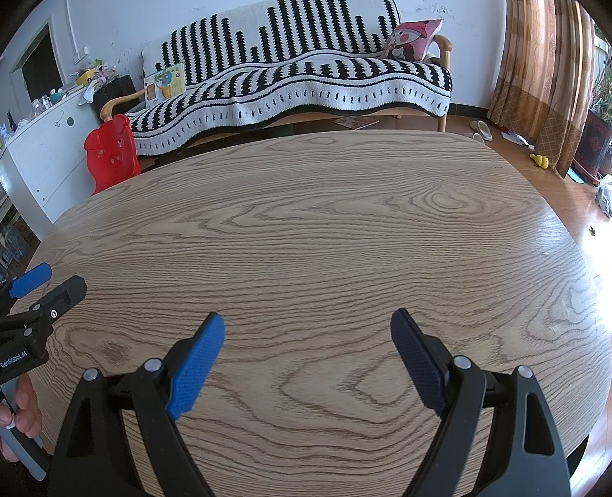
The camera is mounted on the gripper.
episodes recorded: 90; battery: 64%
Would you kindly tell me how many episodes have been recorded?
90 episodes have been recorded.

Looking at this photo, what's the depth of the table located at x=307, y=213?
10.2 inches.

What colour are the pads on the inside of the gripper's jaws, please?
Blue

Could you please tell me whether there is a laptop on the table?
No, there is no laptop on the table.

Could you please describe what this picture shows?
A gripper's jaws reach over a bare wood-grain table in a room with a covered couch, a white cabinet and brown curtains, while a hand holds another gripper at the left edge.

